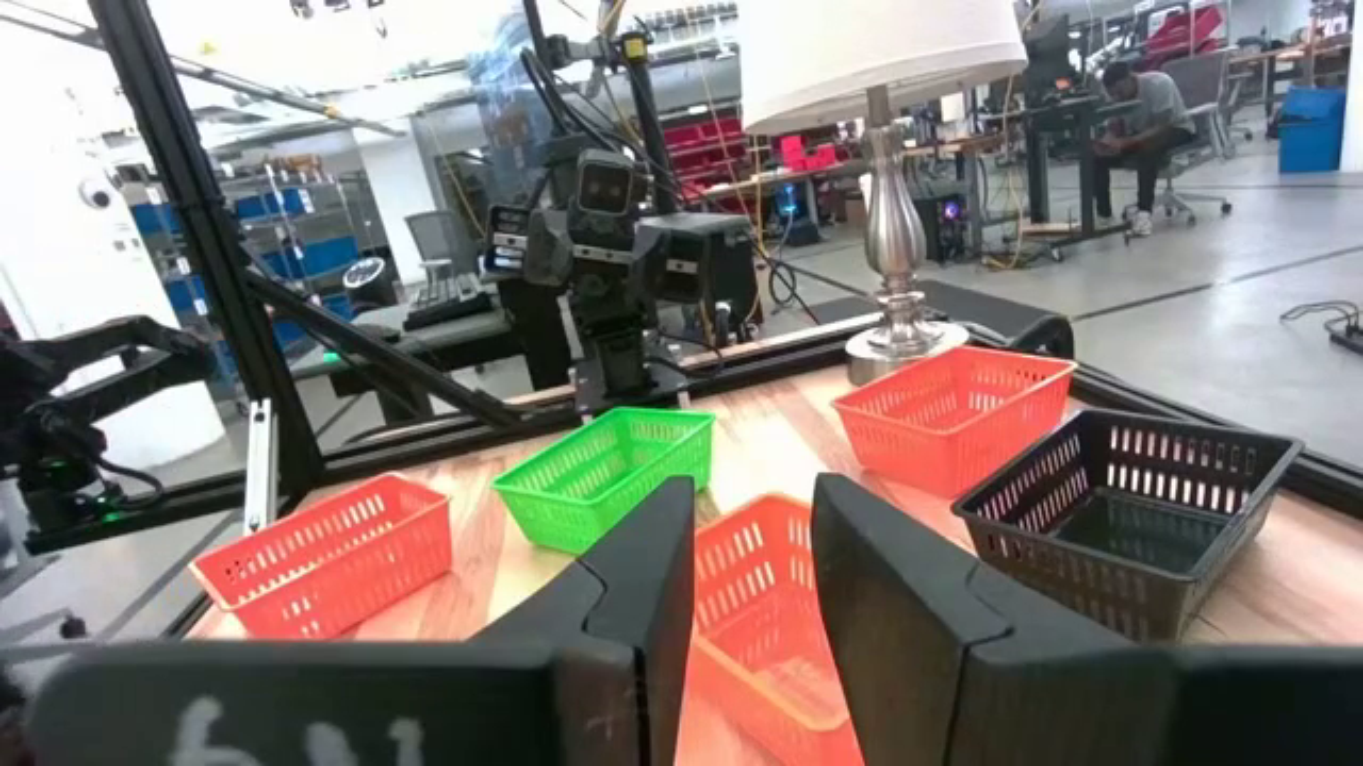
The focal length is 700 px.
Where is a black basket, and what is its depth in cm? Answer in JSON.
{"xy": [1119, 513], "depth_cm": 42.0}
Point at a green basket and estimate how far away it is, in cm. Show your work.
Location: (584, 477)
Opposite edges: (519, 522), (713, 420)
Apparent span = √((713 − 519)² + (522 − 420)²) = 219 px
Physical span ≈ 16.9 cm
Depth = focal length × physical span / apparent span = 700 × 16.9 / 219 = 54.0 cm
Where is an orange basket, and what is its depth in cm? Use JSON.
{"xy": [333, 562], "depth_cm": 45.9}
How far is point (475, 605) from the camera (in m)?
0.472
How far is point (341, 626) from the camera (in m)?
0.470
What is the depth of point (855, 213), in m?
4.840
